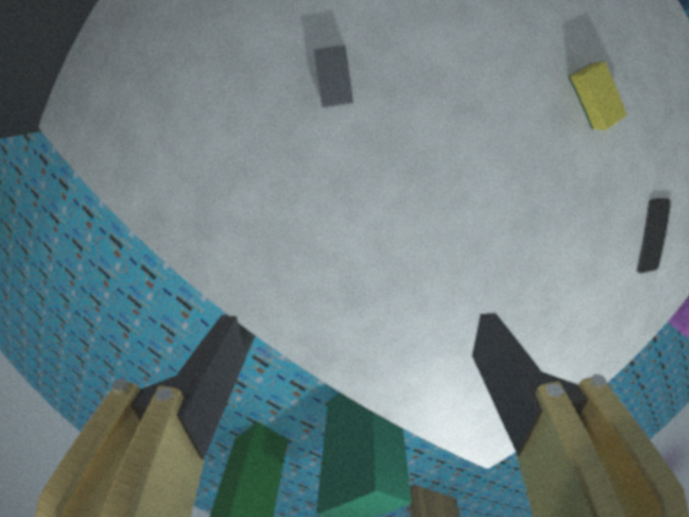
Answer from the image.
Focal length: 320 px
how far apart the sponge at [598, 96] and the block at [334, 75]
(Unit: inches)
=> 13.7in
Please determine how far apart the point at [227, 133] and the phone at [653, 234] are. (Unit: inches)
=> 27.9in
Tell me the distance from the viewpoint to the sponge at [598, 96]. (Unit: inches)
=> 11.5in
